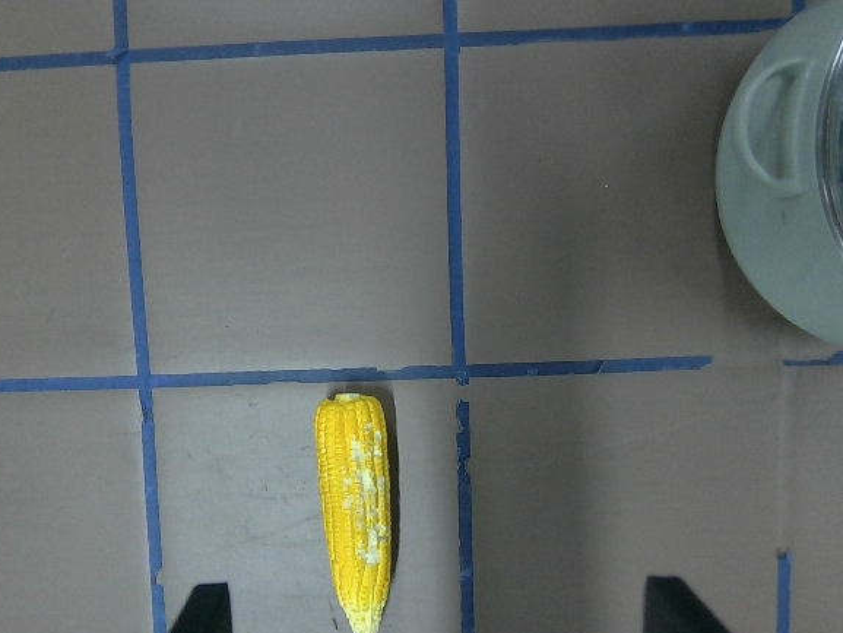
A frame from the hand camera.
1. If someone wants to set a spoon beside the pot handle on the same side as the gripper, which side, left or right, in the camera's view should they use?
left
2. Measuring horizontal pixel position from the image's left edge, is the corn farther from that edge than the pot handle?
no
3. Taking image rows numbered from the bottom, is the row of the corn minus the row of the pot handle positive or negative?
negative
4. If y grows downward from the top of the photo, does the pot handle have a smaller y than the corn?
yes
